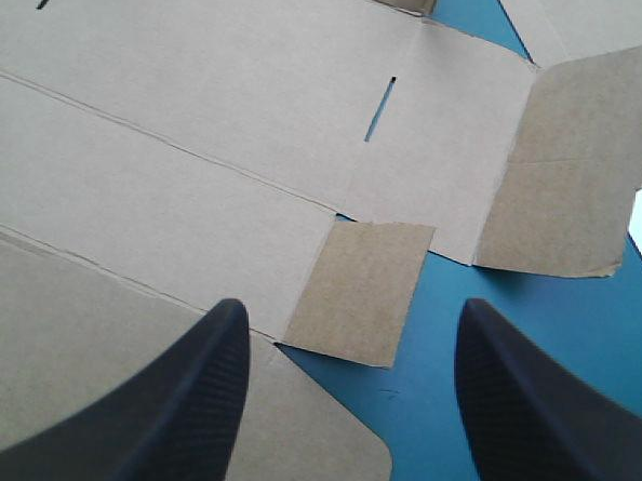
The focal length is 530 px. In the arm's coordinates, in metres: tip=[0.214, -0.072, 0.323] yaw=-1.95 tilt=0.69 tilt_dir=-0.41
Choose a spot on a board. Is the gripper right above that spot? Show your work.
Board: pixel (217, 123)
Going straight down, the gripper lands at: (334, 363)
Gap right in the picture ≈ -0.091 m
Gap up in the picture ≈ 0.169 m
Picture right, in the arm's axes = (cos(yaw), sin(yaw)) = (cos(-1.95), sin(-1.95)) = (-0.370, -0.929)
Picture up, in the arm's axes = (-sin(yaw), cos(yaw)) = (0.929, -0.370)
Move = gap right * picture right + gap up * picture up = -0.091 * (-0.370, -0.929) + 0.169 * (0.929, -0.370) = (0.191, 0.022) m
Target = tip + move = (0.214, -0.072) + (0.191, 0.022) = (0.405, -0.050) m
Distance to move = sqrt(0.191^2 + 0.022^2) = 0.192 m
Lined up (within 0.02 m)? 0.192 >= 0.02, so no
